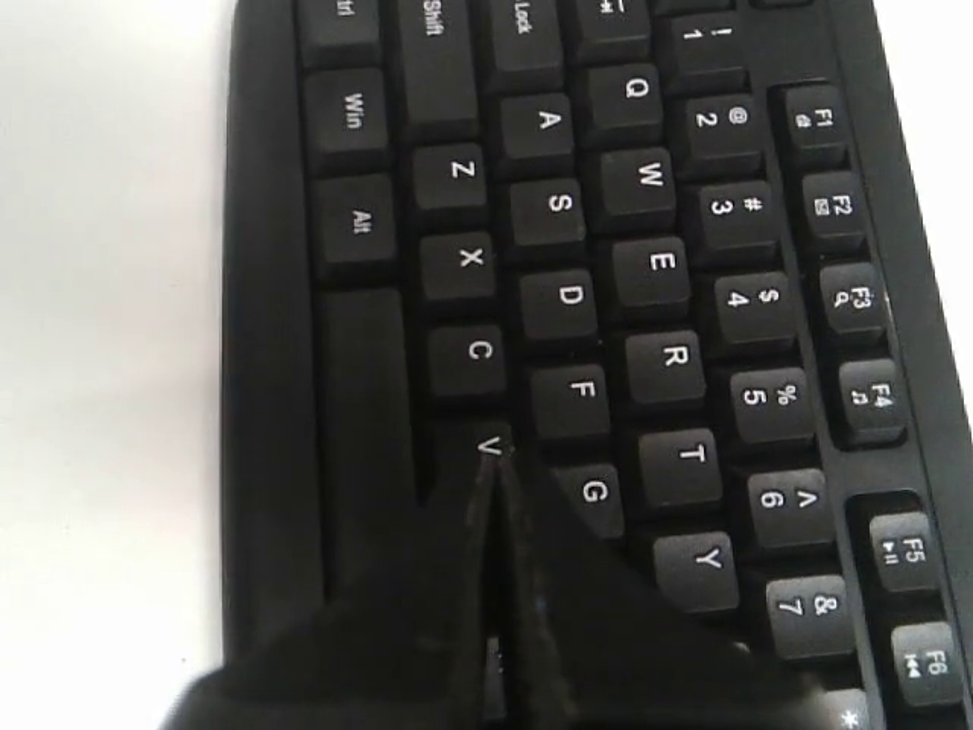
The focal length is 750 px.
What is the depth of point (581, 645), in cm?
6.3
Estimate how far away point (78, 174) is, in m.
0.17
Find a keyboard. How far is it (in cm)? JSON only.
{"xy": [610, 236], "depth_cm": 15.1}
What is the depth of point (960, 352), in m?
0.16
